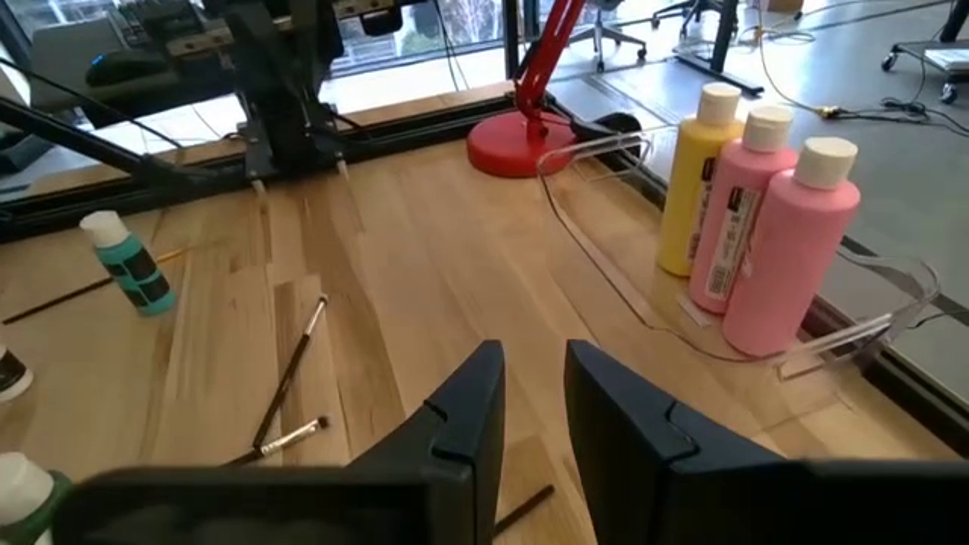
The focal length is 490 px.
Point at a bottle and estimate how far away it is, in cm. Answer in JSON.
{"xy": [812, 199], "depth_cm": 28.8}
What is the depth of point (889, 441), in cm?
31.7
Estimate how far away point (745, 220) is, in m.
0.34
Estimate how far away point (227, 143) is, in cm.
72.5
